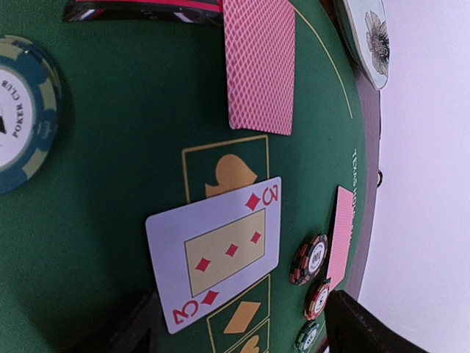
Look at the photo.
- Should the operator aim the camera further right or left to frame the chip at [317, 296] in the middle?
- Right
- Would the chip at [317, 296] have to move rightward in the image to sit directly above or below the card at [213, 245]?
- No
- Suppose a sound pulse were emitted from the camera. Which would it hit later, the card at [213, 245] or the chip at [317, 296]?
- The chip
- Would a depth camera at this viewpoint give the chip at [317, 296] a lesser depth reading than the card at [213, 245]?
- No
